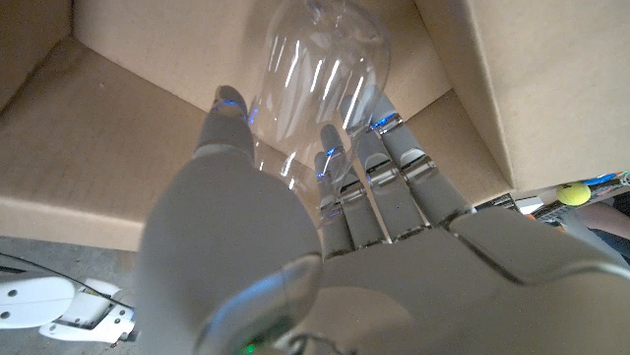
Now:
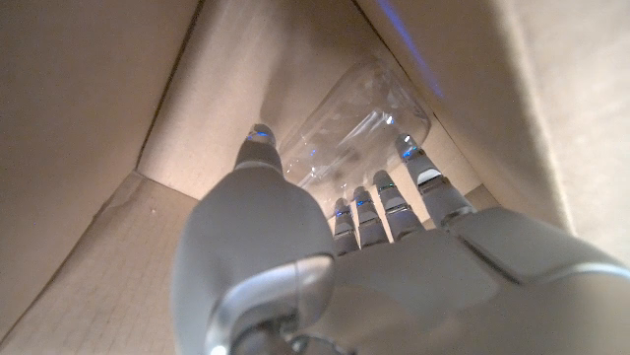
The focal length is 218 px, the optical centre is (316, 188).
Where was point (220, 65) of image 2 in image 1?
out of view
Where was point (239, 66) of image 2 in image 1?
out of view
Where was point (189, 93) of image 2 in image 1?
out of view
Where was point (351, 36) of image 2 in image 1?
out of view
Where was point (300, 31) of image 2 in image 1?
out of view
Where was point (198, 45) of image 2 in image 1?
out of view
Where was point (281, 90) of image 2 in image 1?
out of view
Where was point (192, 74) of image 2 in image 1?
out of view
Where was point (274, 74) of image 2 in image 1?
out of view
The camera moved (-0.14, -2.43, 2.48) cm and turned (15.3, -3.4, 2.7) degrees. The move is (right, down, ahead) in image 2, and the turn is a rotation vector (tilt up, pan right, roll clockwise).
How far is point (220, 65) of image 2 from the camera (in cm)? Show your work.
Same point in image 1: out of view, so can't triangulate
Depth ≈ 14.8 cm
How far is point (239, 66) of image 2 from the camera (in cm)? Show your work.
Same point in image 1: out of view, so can't triangulate
Depth ≈ 15.0 cm
